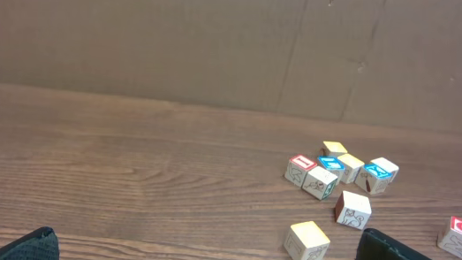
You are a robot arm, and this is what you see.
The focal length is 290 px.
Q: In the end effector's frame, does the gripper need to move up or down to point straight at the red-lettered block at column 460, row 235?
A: down
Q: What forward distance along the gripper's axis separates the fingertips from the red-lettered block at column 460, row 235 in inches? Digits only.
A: 6.6
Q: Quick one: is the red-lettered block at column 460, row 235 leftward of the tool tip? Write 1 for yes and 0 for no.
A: 0
